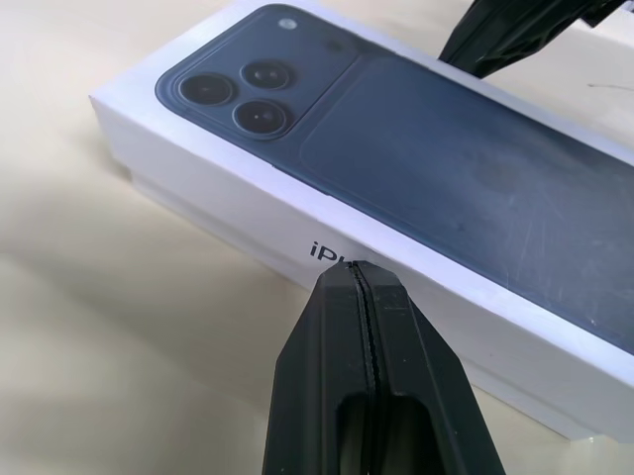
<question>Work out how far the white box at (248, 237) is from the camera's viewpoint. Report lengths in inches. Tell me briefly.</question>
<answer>Somewhere near 4.7 inches.</answer>
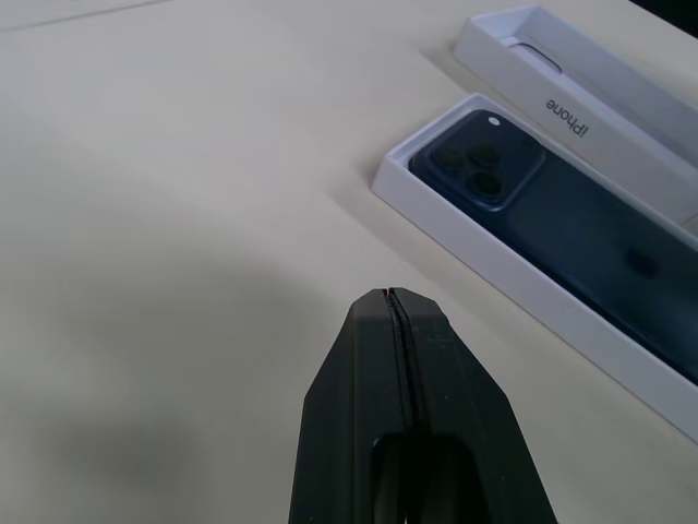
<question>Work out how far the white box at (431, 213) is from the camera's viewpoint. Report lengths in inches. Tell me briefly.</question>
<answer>Somewhere near 7.1 inches.</answer>
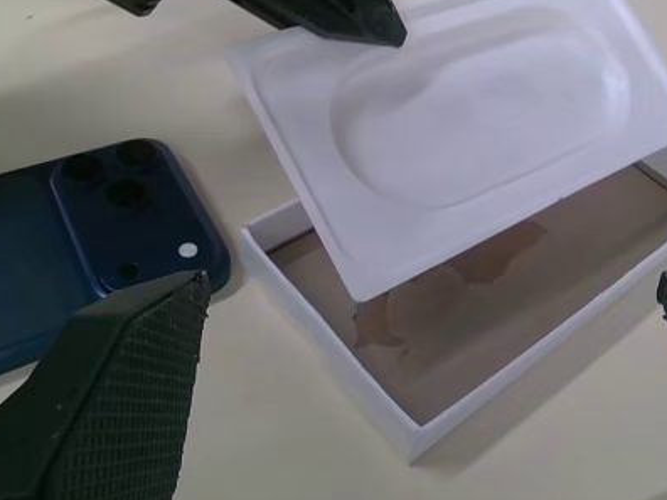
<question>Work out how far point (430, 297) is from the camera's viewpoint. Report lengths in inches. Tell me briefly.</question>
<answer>Somewhere near 8.8 inches.</answer>
